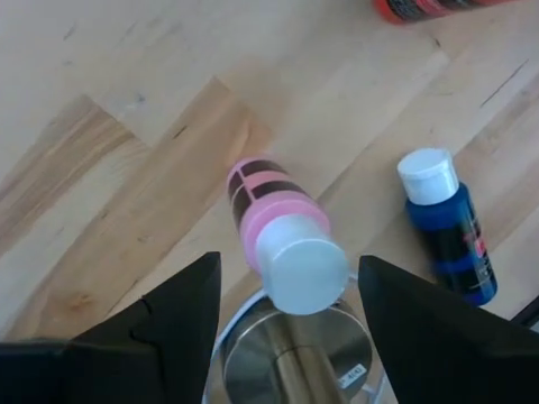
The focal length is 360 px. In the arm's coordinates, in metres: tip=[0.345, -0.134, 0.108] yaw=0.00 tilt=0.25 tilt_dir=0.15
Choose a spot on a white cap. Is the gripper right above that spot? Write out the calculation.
White cap: pixel (302, 269)
Where the gripper would land: (291, 268)
Gap right in the image ≈ 0.003 m
Gap up in the image ≈ 0.000 m
Image right, in the arm's axes = (cos(yaw), sin(yaw)) = (cos(0.00), sin(0.00)) = (1.000, 0.000)
Image up, in the arm's axes = (-sin(yaw), cos(yaw)) = (0.000, 1.000)
Move = gap right × image right + gap up × image up = 0.003 × (1.000, 0.000) + 0.000 × (0.000, 1.000) = (0.003, 0.000) m
Goal = tip + move = (0.345, -0.134) + (0.003, 0.000) = (0.348, -0.134) m
Distance to move = √(0.003² + 0.000²) = 0.003 m
Lined up (within 0.02 m)? 0.003 < 0.02, so yes
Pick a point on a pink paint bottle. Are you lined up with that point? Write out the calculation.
Pink paint bottle: pixel (277, 219)
Where the gripper would land: (291, 268)
Gap right in the image ≈ 0.001 m
Gap up in the image ≈ 0.010 m
Image right, in the arm's axes = (cos(yaw), sin(yaw)) = (cos(0.00), sin(0.00)) = (1.000, 0.000)
Image up, in the arm's axes = (-sin(yaw), cos(yaw)) = (0.000, 1.000)
Move = gap right × image right + gap up × image up = 0.001 × (1.000, 0.000) + 0.010 × (0.000, 1.000) = (0.001, 0.010) m
Goal = tip + move = (0.345, -0.134) + (0.001, 0.010) = (0.346, -0.124) m
Distance to move = √(0.001² + 0.010²) = 0.010 m
Lined up (within 0.02 m)? 0.010 < 0.02, so yes
